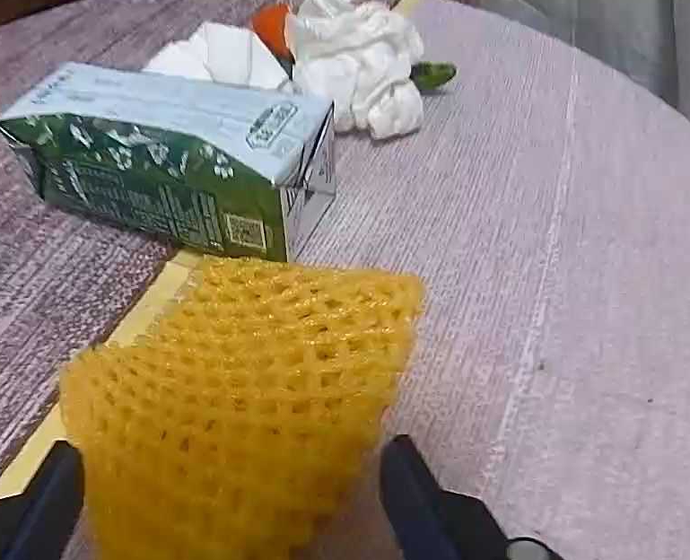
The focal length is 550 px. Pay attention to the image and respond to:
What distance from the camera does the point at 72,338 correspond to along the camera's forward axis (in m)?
0.162

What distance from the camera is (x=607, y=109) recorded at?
256mm

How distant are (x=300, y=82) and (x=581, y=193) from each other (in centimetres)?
12.4

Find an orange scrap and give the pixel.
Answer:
(275,21)

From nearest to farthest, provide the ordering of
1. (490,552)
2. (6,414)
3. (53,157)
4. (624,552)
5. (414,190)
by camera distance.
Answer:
(490,552) < (624,552) < (6,414) < (53,157) < (414,190)

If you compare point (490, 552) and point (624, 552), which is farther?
point (624, 552)

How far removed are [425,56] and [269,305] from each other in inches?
7.93

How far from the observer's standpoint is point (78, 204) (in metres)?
0.190

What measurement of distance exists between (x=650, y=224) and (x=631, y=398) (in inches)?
3.32

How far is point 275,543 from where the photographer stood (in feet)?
0.372

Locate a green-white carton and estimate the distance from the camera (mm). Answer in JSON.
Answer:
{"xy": [172, 159], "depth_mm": 154}

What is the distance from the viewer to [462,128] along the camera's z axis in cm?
23.8

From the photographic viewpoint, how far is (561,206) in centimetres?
20.4

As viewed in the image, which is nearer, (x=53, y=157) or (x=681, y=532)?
(x=681, y=532)

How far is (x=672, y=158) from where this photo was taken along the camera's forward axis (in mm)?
231

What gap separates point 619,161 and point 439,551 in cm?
20.6

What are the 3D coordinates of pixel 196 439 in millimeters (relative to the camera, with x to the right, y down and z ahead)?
(-33, 37, 120)

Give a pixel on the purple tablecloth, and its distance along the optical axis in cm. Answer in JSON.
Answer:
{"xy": [636, 383], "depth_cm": 15.2}

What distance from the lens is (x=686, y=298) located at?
17.4 centimetres

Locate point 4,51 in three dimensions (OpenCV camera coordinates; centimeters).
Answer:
(-25.1, -18.2, 33.7)

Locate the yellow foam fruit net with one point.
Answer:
(240, 438)
